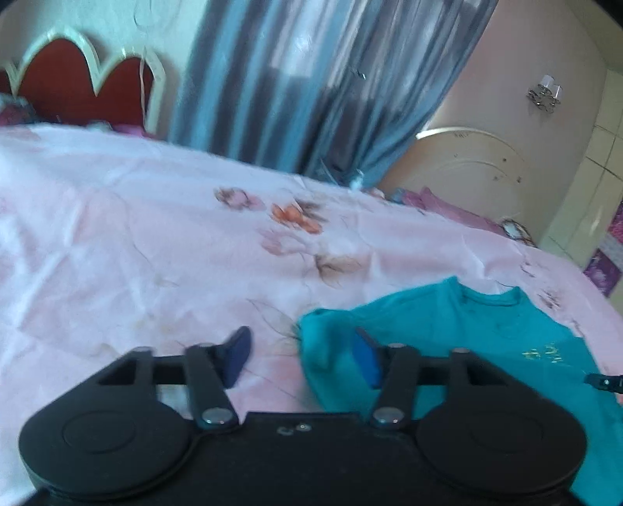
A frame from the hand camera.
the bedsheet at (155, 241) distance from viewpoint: 197 millimeters
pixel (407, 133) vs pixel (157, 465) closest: Pixel (157, 465)
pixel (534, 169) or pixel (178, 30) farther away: Pixel (534, 169)
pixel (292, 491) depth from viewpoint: 39 millimeters
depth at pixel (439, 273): 326 millimeters
